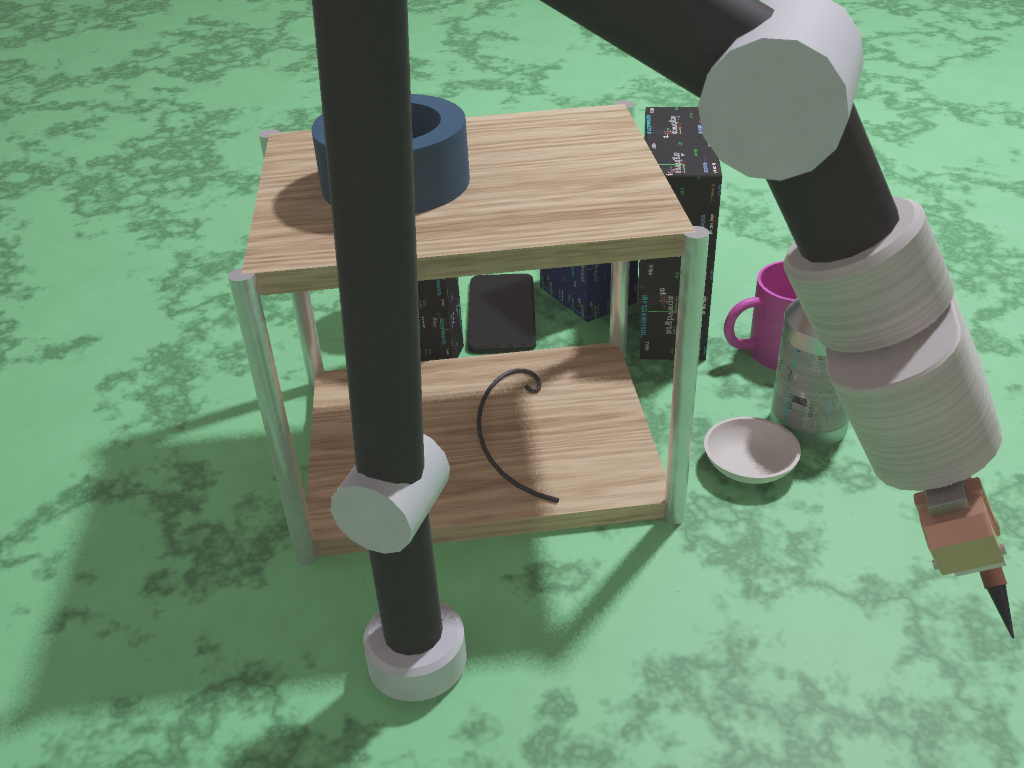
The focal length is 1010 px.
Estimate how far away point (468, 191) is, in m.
0.742
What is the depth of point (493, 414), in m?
0.928
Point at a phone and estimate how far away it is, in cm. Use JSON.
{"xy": [501, 313], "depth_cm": 108.3}
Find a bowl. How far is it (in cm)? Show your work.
Pixel: (752, 449)
Endpoints: (705, 450), (800, 450)
Size in the image = 800 - 705 = 95 px
True size ≈ 8.1 cm
Depth = focal length × true size / size in the image = 1010 × 8.1 / 95 = 86.1 cm
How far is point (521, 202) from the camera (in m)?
0.724
